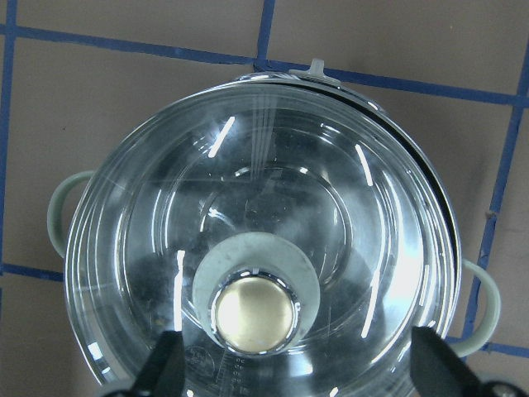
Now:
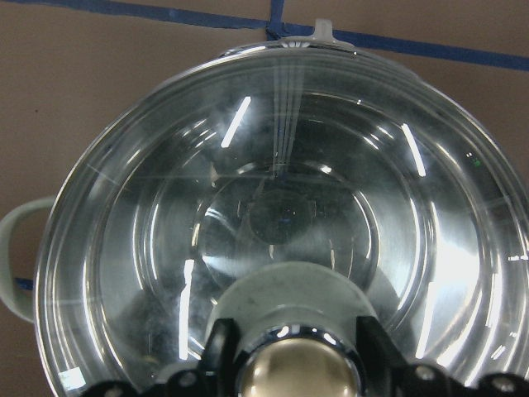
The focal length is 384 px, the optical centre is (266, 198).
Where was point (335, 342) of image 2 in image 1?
[284, 285]
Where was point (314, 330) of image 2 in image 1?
[269, 275]
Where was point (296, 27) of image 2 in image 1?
[277, 63]
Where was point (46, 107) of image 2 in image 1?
[72, 125]
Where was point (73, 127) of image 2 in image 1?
[93, 142]
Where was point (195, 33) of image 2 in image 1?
[196, 67]
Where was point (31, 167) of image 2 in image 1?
[57, 174]
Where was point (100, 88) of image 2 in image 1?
[117, 110]
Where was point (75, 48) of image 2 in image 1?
[98, 77]
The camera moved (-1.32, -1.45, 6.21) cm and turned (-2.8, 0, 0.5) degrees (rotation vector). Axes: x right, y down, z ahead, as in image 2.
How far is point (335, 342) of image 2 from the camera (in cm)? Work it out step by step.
Match in image 1: (284, 285)
Lens distortion: small
Without the rotation = (284, 285) rotated by (2.8, 0, -0.5) degrees = (284, 265)
Parallax in y = 265 - 342 = -77 px
Pixels from centre = 265 - 198 = 67 px
Depth = (focal length * move down - pixels from centre * move ahead) / parallax = (384 * (-1.45) - 67 * 6.21) / (-77) = (-556.8 - 416.07) / (-77) = -972.87 / (-77) = 12.6 cm
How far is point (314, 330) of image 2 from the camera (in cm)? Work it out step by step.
Match in image 1: (269, 275)
Lens distortion: small
Without the rotation = (269, 275) rotated by (2.8, 0, -0.5) degrees = (270, 256)
Parallax in y = 256 - 330 = -74 px
Pixels from centre = 256 - 198 = 58 px
Depth = (focal length * move down - pixels from centre * move ahead) / parallax = (384 * (-1.45) - 58 * 6.21) / (-74) = (-556.8 - 360.18) / (-74) = -916.98 / (-74) = 12.4 cm
